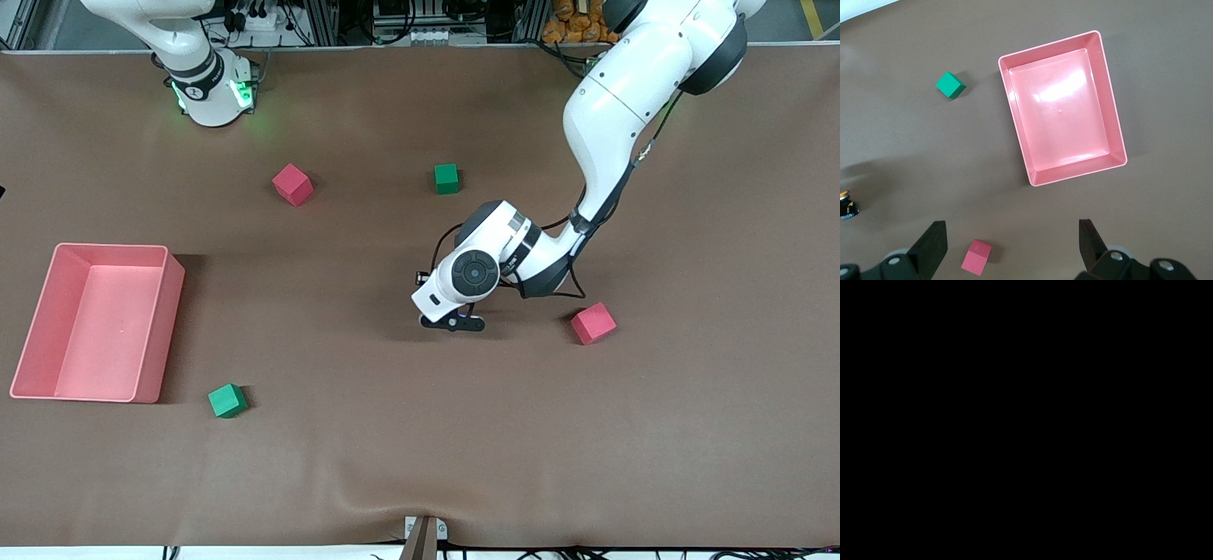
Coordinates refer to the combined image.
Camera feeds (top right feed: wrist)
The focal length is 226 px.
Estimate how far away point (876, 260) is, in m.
0.718
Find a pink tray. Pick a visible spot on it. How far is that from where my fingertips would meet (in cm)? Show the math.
Where the fingertips would meet: pixel (1013, 222), depth ≈ 16.4 cm
Pink tray: pixel (1114, 137), depth ≈ 57.6 cm
Ahead = object depth - fingertip depth = 57.6 - 16.4 = 41.2 cm
Right of the fingertips ≈ 23.2 cm
Down from the fingertips ≈ -6.9 cm
Straight-line distance = sqrt(ahead^2 + right^2 + down^2) = sqrt(41.2^2 + 23.2^2 + (-6.9)^2) = 47.8 cm
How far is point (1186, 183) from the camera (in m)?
0.633
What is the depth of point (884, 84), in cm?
64.2
